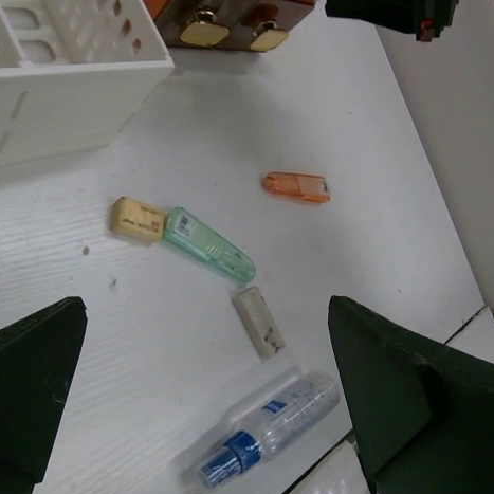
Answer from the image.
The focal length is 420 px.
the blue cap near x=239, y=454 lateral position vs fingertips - right by 2 cm
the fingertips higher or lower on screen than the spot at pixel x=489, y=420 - higher
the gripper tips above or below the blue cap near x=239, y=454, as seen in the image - above
